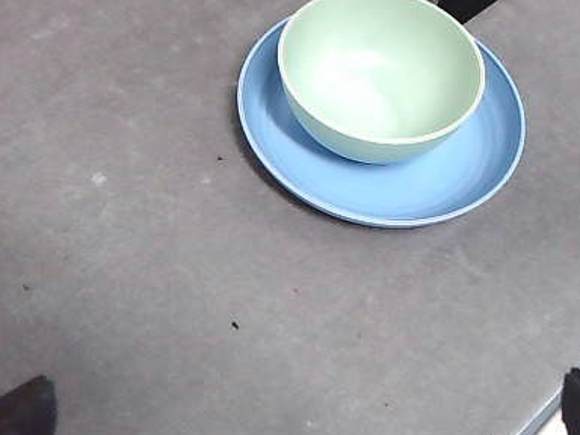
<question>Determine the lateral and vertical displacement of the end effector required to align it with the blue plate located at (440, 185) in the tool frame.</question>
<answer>right by 3.3 inches / down by 2.5 inches</answer>
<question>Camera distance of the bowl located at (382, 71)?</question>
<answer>about 20.0 inches</answer>
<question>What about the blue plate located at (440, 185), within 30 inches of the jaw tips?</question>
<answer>yes</answer>
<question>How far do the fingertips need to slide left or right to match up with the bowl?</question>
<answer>right by 2.0 inches</answer>
